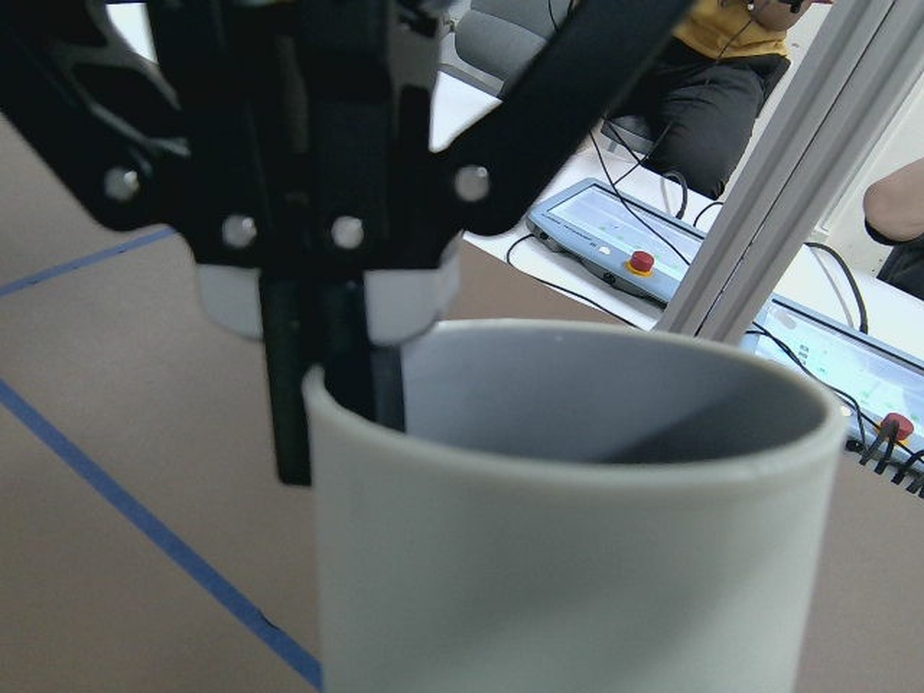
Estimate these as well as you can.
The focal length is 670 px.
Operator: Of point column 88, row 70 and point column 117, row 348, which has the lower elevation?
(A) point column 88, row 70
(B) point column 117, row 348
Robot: (B)
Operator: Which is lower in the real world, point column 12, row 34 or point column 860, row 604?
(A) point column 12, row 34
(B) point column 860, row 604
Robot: (B)
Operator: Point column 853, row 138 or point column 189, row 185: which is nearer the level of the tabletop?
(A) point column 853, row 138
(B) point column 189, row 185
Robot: (A)
